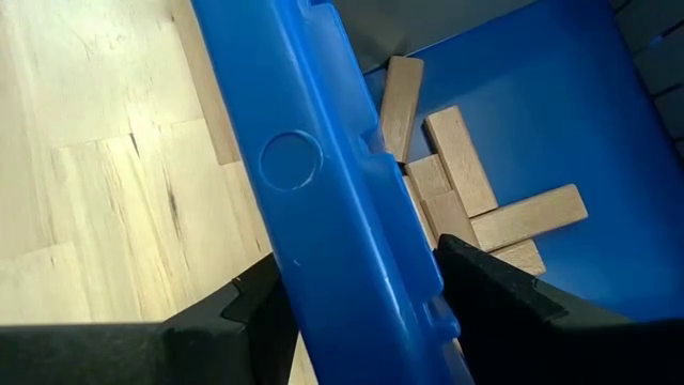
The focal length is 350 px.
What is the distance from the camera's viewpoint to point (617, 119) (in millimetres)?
257

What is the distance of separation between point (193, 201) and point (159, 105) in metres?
0.069

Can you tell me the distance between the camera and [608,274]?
24.3 cm

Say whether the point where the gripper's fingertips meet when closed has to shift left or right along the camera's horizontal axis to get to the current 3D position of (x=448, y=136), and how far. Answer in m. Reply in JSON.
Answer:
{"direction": "right", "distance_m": 0.066}

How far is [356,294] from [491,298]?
36 mm

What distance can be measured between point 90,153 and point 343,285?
221 millimetres

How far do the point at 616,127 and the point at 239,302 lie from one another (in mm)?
301

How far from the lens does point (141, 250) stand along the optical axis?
0.203 metres

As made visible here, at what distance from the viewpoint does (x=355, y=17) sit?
212 mm

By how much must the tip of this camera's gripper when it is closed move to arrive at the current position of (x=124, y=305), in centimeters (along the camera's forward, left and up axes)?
(8.4, 13.3, -4.4)

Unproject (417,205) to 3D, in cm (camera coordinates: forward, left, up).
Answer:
(24.2, -5.2, -0.8)

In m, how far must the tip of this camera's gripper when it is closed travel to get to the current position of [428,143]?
0.170

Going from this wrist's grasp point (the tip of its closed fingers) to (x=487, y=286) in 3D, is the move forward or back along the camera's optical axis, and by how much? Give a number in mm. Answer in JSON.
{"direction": "back", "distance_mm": 33}

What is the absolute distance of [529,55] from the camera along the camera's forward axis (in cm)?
26.7

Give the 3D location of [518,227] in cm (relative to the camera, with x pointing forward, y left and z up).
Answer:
(24.4, -12.4, -2.3)

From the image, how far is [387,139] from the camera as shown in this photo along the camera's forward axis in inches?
10.07

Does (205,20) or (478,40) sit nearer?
(205,20)

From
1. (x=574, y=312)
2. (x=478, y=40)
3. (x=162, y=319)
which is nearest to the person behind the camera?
(x=574, y=312)

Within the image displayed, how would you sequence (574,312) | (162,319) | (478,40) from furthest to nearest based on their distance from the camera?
(478,40), (162,319), (574,312)

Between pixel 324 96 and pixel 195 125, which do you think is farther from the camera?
pixel 195 125

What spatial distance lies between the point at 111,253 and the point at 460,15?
27.9 cm

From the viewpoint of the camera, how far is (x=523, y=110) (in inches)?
10.29

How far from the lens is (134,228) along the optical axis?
0.674 feet

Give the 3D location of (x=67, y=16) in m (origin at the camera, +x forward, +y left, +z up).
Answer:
(0.228, 0.181, 0.117)

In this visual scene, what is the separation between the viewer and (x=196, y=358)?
41mm

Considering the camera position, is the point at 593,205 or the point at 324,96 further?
the point at 593,205

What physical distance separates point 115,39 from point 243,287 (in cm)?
24.3
